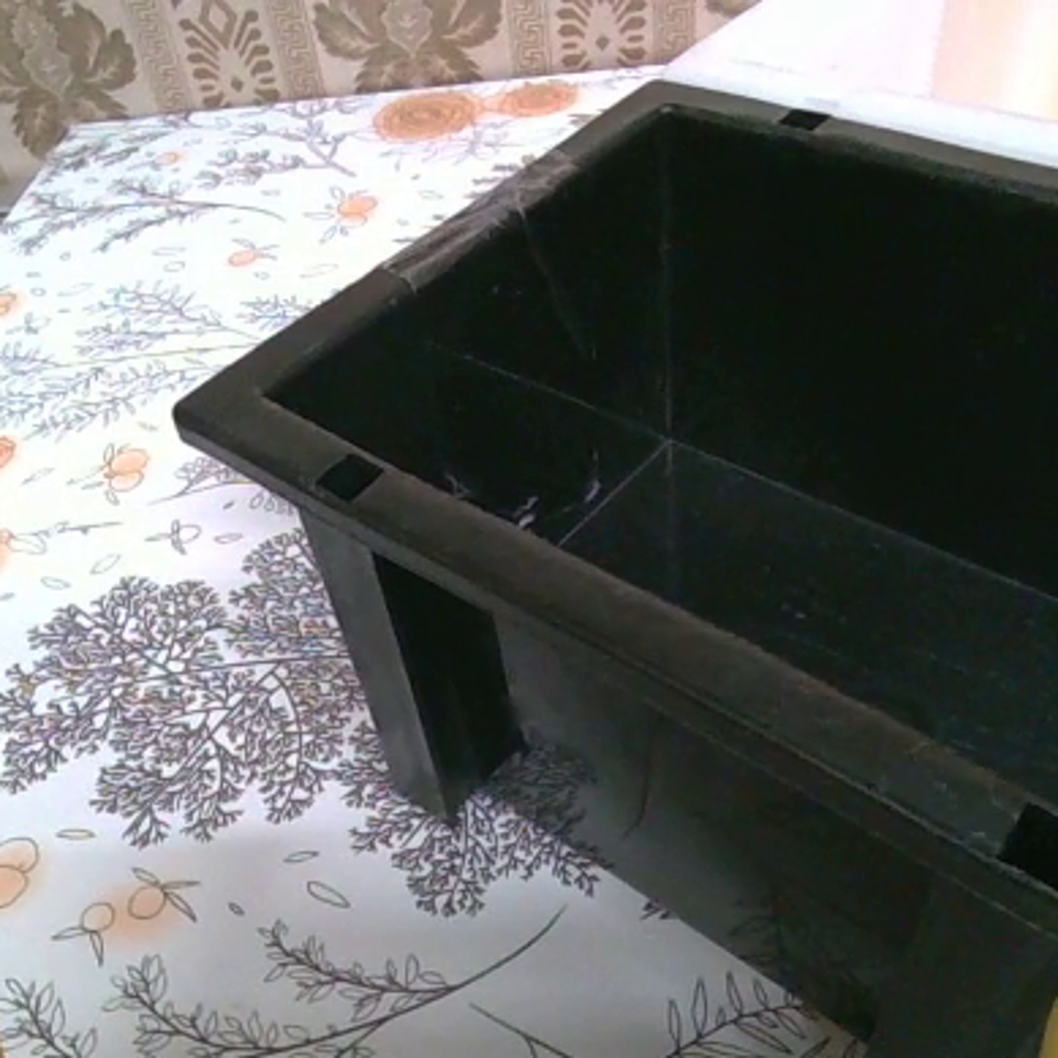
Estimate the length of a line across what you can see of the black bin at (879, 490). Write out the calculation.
Physical size ≈ 14.6 cm
Edge pixels: (771, 107), (771, 966)
Size in pixels = 966 - 107 = 859 px
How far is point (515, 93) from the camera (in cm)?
38.8
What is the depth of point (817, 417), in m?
0.22
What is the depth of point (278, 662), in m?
0.22
